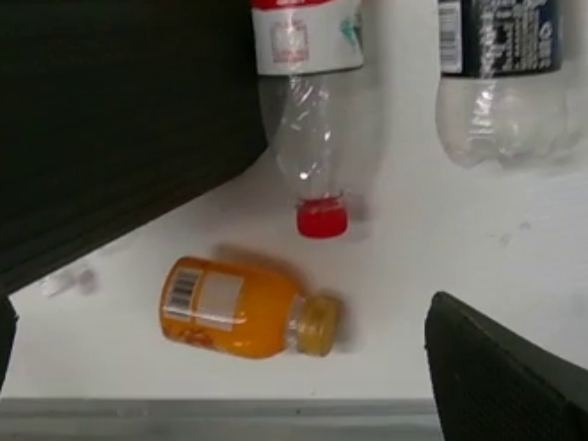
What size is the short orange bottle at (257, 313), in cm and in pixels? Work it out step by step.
True size ≈ 12.2 cm
Edge pixels: (162, 292), (335, 331)
Apparent size = √((335 - 162)² + (331 - 292)²) = 177 px
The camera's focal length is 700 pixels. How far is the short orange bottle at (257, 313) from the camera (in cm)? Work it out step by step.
Depth = focal length × true size / apparent size = 700 × 12.2 / 177 = 48.2 cm
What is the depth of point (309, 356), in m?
0.47
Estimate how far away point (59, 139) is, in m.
0.29
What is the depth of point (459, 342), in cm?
12.3
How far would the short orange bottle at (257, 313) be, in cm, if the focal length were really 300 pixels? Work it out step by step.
Depth = focal length × true size / apparent size = 300 × 12.2 / 177 = 20.7 cm
